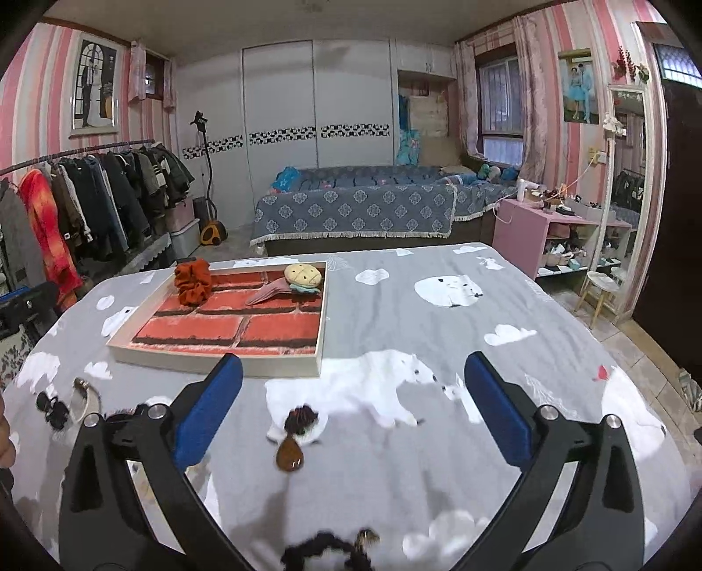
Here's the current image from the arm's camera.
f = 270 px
| depth separation point <396, 264> to point <155, 264> | 1.52 m |
| closer: point <169, 108> or point <565, 303> | point <565, 303> |
| depth at point <428, 289> | 0.44 m |
| point <198, 243> depth value | 3.01 m |
| true distance point <198, 243> to point <428, 289> | 3.31 m |
